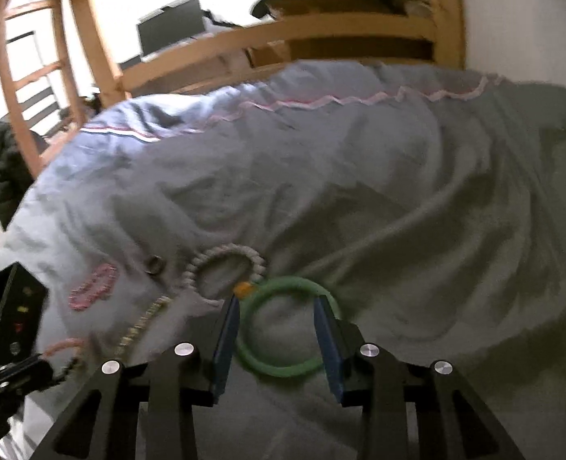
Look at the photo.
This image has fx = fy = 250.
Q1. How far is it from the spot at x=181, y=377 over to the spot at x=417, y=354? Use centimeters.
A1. Around 12.4 cm.

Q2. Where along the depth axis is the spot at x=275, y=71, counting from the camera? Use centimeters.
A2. I'd estimate 60.2 cm.

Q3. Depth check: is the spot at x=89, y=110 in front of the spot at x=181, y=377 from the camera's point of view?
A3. No

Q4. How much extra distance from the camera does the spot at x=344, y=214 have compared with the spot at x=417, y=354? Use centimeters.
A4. Roughly 8.5 cm farther from the camera.

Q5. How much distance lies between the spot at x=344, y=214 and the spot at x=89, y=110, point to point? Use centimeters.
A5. 192.3 cm

